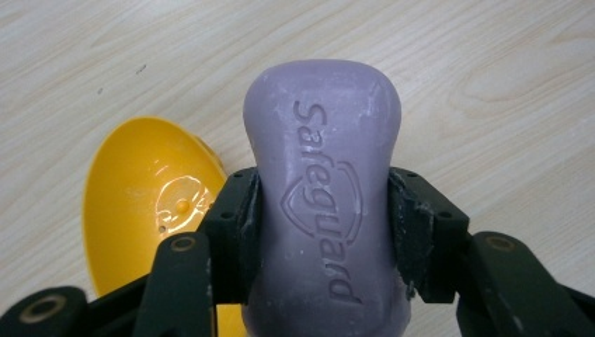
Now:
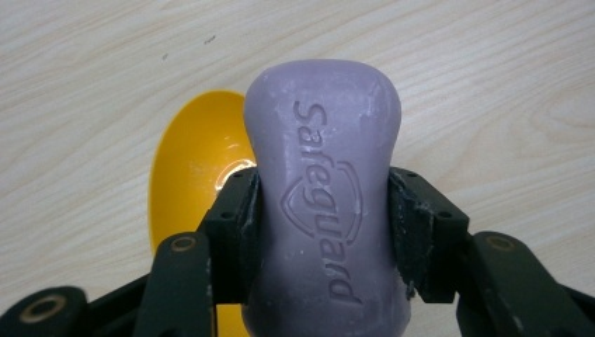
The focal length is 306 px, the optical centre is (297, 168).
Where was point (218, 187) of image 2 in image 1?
[157, 209]
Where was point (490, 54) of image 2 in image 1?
[403, 45]
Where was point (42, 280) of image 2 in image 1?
hidden
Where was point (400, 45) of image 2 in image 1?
[320, 49]
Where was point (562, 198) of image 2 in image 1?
[485, 169]
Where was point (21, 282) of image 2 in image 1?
out of view
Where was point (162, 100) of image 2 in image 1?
[102, 133]
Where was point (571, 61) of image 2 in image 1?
[476, 42]
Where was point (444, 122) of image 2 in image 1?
hidden
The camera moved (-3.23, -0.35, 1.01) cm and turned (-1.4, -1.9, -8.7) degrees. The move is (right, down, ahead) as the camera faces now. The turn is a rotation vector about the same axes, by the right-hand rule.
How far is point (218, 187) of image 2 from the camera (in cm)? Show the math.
In image 1: (157, 209)
Lens distortion: small
Corrected for the turn = (157, 209) rotated by (1.4, 1.9, 8.7) degrees = (165, 180)
Disparity in x = 165 - 218 = -53 px
Pixels from centre = 165 - 297 = -132 px
Depth = (focal length * move right - pixels from centre * move ahead) / disparity = (306 * (-3.23) - (-132) * 1.01) / (-53) = (-988.38 - (-133.32)) / (-53) = -855.06 / (-53) = 16.1 cm
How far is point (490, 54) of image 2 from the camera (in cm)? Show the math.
In image 1: (403, 45)
Lens distortion: small
Corrected for the turn = (403, 45) rotated by (1.4, 1.9, 8.7) degrees = (434, 53)
Disparity in x = 434 - 490 = -56 px
Pixels from centre = 434 - 297 = 137 px
Depth = (focal length * move right - pixels from centre * move ahead) / disparity = (306 * (-3.23) - 137 * 1.01) / (-56) = (-988.38 - 138.37) / (-56) = -1126.75 / (-56) = 20.1 cm
